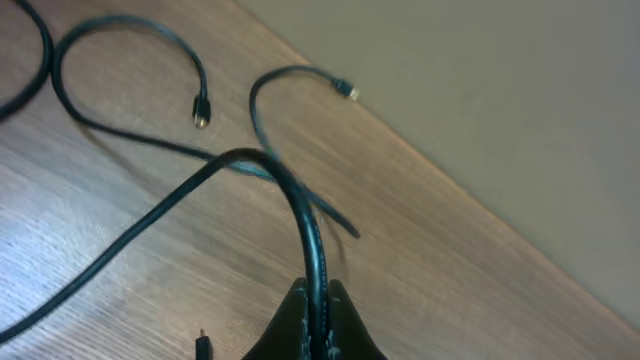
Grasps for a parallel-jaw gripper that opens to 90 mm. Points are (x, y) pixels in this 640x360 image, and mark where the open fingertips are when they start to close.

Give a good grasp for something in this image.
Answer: [[159, 170], [189, 227]]

